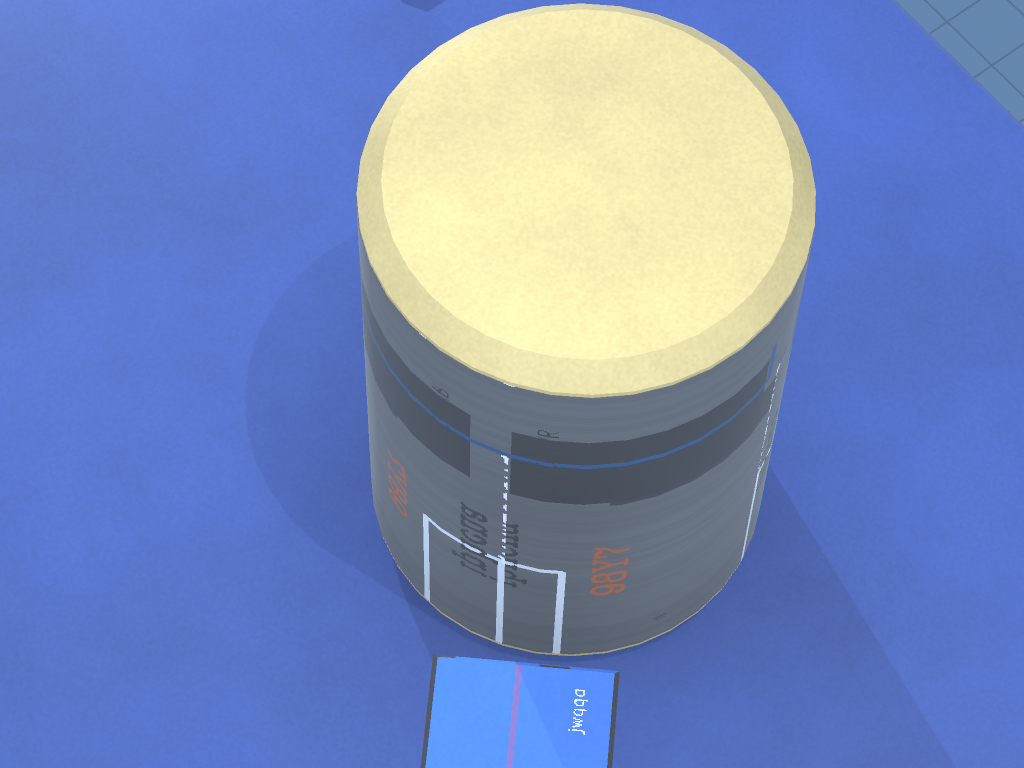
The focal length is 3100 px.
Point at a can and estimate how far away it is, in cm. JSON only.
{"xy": [577, 320], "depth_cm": 48.3}
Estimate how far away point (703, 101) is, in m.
0.503
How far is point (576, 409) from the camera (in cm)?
48.6
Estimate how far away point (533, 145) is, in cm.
49.9
